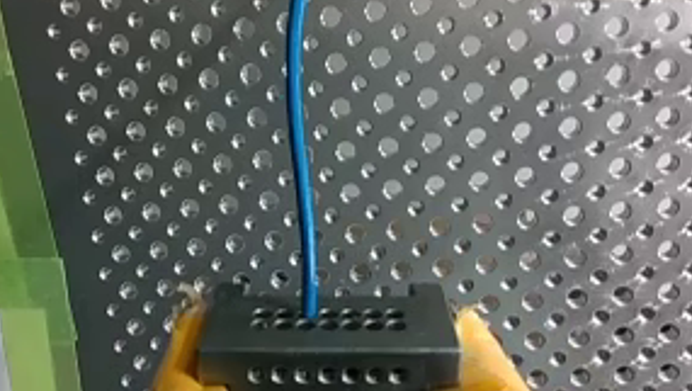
### Find the distance between the spot at pixel x=668, y=42 and the camera. Answer in a sentence.
The depth is 0.319 meters.

### Length of the straight line joining the spot at pixel x=654, y=110 and the spot at pixel x=467, y=103? Tell me briefly.
approx 0.079 meters

### how far away is the spot at pixel x=353, y=27 from the camera in this shot
Tell me briefly.
Roughly 0.330 meters.

### Let me know the depth of the spot at pixel x=88, y=146. Answer in a sentence.
It's 0.354 meters away.

### Depth estimate for the spot at pixel x=654, y=110, please. Answer in a sentence.
I'd say 0.326 meters.

### distance camera the spot at pixel x=25, y=253
Answer in a sentence.
It's about 0.370 meters away.

### how far apart the spot at pixel x=353, y=27 and the spot at pixel x=25, y=253
Tell me briefly.
Around 0.202 meters.

### Estimate the distance between the camera and the spot at pixel x=467, y=103. Tell me briefly.
0.332 meters.

